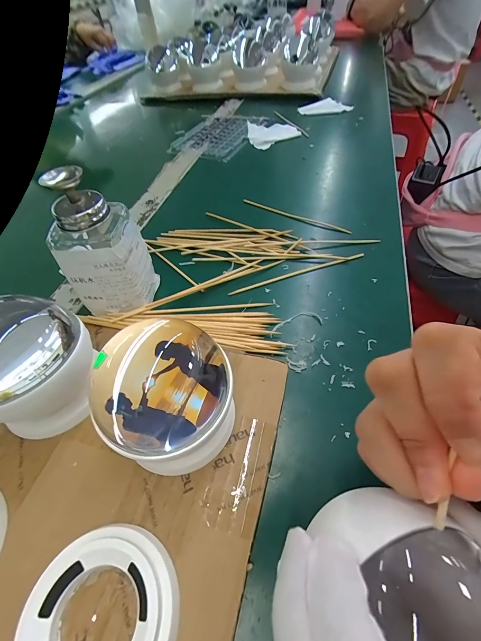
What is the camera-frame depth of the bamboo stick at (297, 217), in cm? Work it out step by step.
Edges: (243, 201), (351, 233)
Actual span across the line of sight ≈ 13.6 cm
Apparent span = sqrt((351 - 243)^2 + (233 - 201)^2) = 113 px
Focal length ≈ 300 px
Depth = focal length * actual span / apparent span = 300 * 13.6 / 113 = 36.1 cm
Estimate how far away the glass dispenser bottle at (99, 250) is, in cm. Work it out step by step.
Edges: (59, 168), (130, 311)
Actual span across the line of sight ≈ 13.0 cm
Apparent span = sqrt((130 - 59)^2 + (311 - 168)^2) = 160 px
Depth = focal length * actual span / apparent span = 300 * 13.0 / 160 = 24.4 cm
